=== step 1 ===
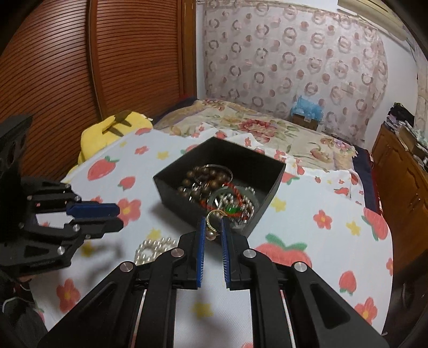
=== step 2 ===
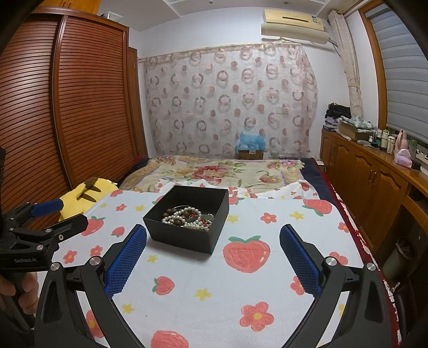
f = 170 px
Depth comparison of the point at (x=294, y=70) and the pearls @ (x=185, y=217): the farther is the point at (x=294, y=70).
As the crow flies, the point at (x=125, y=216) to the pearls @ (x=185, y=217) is 177 millimeters.
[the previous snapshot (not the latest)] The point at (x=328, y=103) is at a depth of 1388 millimeters.
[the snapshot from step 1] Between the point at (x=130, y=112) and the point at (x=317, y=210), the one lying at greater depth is the point at (x=130, y=112).
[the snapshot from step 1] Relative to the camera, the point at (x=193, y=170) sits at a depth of 252 millimeters.
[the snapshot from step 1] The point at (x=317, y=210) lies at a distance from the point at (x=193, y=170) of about 208 millimeters.
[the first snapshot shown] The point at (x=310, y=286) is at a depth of 52 millimeters.
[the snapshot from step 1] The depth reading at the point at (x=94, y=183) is 272 millimeters.
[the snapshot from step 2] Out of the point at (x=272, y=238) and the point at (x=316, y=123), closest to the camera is the point at (x=272, y=238).
